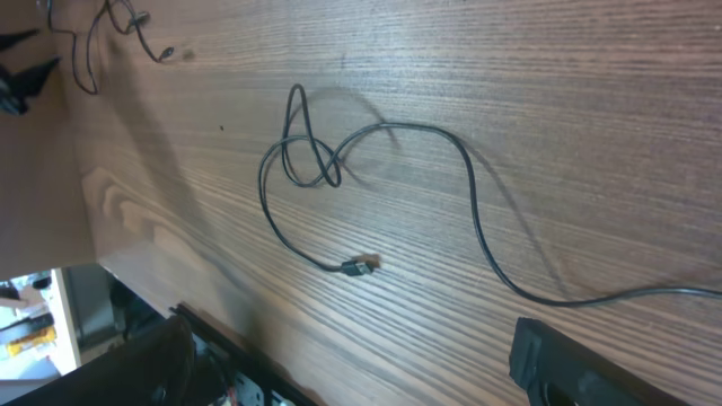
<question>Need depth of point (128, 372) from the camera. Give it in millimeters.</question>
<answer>68 mm</answer>
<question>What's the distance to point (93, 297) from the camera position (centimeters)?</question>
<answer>204.5 cm</answer>
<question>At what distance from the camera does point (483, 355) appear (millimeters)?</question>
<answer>265 mm</answer>
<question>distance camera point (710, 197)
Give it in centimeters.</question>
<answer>17.2 cm</answer>
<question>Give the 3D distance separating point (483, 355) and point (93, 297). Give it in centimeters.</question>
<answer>242.1 cm</answer>
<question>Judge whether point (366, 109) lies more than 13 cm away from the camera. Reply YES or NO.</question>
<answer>YES</answer>
